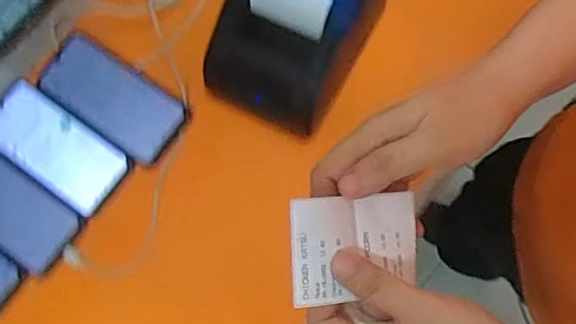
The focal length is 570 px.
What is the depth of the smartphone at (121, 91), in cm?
62.0
